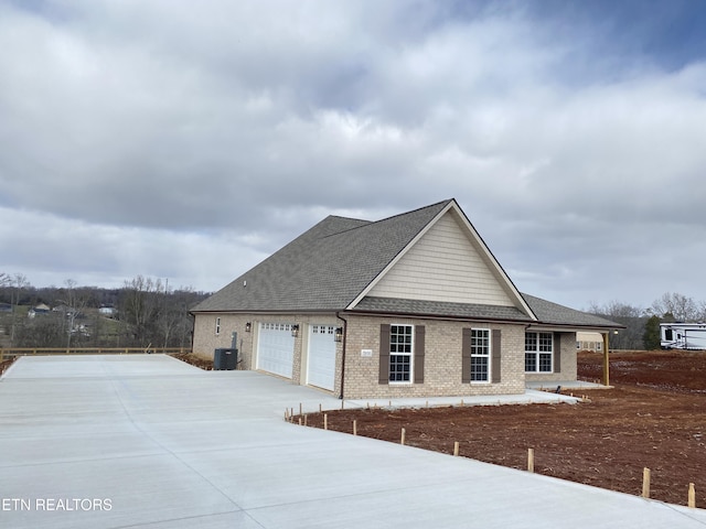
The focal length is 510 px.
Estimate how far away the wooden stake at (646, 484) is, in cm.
628.1
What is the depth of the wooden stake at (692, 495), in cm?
594.9
